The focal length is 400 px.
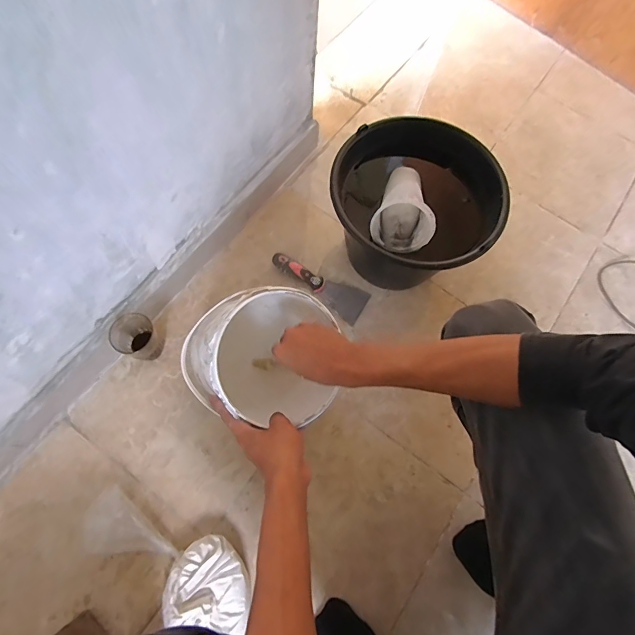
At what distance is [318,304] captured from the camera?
0.531 meters

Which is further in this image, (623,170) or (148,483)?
(623,170)

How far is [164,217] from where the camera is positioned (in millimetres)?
604

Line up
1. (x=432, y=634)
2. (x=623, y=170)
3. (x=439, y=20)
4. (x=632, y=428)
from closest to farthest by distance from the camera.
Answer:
(x=632, y=428), (x=432, y=634), (x=623, y=170), (x=439, y=20)

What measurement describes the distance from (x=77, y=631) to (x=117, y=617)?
73 millimetres

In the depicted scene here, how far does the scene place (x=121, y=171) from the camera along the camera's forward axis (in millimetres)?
481

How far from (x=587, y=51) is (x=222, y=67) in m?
0.942

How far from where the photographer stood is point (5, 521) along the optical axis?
0.587 m

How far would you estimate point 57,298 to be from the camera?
51.1 centimetres

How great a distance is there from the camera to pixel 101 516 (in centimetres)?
56.7

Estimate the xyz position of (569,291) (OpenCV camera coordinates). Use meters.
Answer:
(0.492, -0.051, 0.776)

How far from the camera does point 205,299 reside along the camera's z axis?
73.6 centimetres

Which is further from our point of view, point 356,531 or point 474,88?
point 474,88

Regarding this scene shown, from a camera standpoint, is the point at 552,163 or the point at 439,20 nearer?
the point at 552,163

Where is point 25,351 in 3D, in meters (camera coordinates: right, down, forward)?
(-0.383, 0.045, 0.521)

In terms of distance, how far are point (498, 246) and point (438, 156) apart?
9.70 inches

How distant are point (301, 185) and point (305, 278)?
232mm

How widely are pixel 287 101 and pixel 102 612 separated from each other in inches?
33.33

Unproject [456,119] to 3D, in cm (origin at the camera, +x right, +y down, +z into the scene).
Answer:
(31.5, -45.1, 90.3)

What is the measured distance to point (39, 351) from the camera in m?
0.541

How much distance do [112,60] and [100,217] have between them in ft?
0.580

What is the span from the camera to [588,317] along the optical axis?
2.498ft

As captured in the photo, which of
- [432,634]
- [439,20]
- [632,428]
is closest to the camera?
[632,428]
